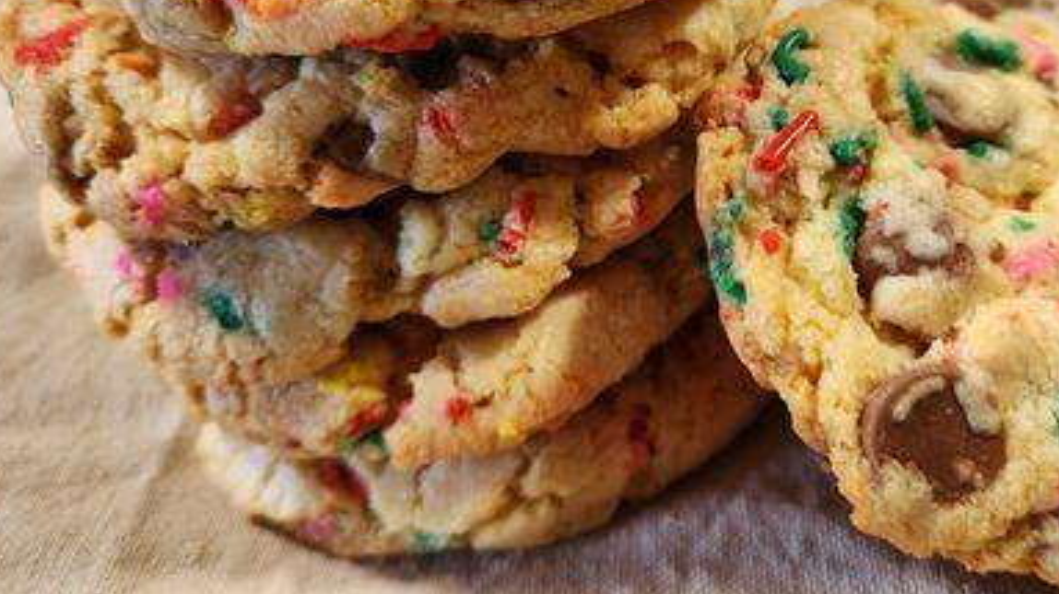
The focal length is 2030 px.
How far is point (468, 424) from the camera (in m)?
0.231
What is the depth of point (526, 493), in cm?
24.3
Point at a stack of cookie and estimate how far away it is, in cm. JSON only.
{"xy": [413, 92], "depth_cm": 21.8}
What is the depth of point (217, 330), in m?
0.233
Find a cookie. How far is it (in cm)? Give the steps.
Position in the image: (344, 100)
Edge pixels: (23, 133), (758, 29)
Size in pixels = sqrt((758 - 23)^2 + (133 - 29)^2) = 742 px
Real size ≈ 8.1 cm
Distance from the camera = focal length * real size / size in pixels = 2030 * 8.1 / 742 = 22.2 cm
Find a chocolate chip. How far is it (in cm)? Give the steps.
Position in the image: (930, 432)
Edge pixels: (877, 388), (991, 482)
Size in pixels = sqrt((991 - 877)^2 + (482 - 388)^2) = 148 px
Real size ≈ 1.5 cm
Distance from the camera = focal length * real size / size in pixels = 2030 * 1.5 / 148 = 20.6 cm
